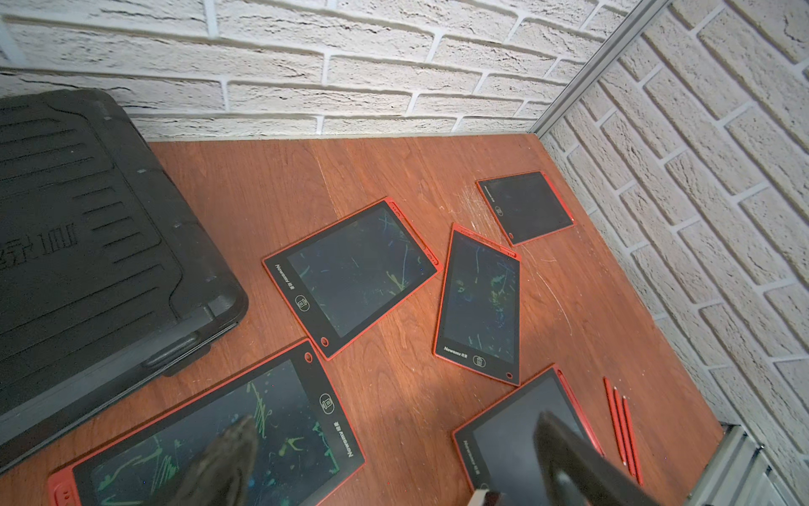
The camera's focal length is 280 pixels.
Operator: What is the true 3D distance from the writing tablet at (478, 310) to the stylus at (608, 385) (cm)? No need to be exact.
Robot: Roughly 26 cm.
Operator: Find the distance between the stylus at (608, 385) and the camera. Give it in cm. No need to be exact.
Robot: Maybe 47 cm.
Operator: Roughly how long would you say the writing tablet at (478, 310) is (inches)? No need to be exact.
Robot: Probably 9 in.
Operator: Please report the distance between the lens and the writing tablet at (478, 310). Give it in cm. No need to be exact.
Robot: 44 cm from the camera.
